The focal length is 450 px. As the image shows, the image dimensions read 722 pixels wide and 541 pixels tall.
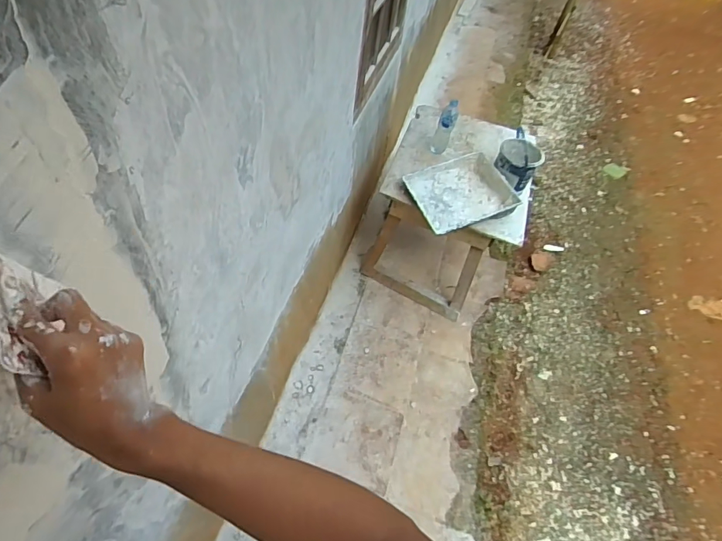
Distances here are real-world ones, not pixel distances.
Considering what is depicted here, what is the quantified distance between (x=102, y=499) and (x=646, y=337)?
7.892 feet

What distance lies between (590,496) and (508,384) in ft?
1.543

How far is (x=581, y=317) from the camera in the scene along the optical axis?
90.86 inches

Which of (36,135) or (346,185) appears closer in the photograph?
(36,135)

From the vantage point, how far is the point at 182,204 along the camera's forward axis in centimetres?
60.0

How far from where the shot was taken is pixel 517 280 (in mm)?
2417

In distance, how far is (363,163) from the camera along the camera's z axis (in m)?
1.861

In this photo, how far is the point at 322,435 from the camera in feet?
5.313

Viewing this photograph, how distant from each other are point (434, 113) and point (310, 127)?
122.7 cm

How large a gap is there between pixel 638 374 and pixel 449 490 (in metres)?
1.143

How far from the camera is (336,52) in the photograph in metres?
1.052

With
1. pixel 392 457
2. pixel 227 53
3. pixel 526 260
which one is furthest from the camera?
pixel 526 260

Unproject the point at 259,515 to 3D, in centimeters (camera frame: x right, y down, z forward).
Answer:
(-8.5, 20.1, 37.6)

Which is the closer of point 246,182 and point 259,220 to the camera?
point 246,182

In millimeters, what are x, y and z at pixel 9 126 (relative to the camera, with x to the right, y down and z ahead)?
(-267, -110, 319)

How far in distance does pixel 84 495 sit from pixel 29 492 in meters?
0.124

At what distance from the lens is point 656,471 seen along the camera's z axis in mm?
1895

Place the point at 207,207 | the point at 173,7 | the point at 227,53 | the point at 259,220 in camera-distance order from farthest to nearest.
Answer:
the point at 259,220
the point at 207,207
the point at 227,53
the point at 173,7

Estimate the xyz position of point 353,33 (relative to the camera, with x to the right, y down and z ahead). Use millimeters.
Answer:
(-23, -636, 1175)

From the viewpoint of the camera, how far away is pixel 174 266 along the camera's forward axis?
630 mm

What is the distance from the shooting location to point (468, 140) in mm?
1990

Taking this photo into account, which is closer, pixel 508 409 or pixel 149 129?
pixel 149 129

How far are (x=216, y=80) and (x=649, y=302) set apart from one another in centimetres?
257.9
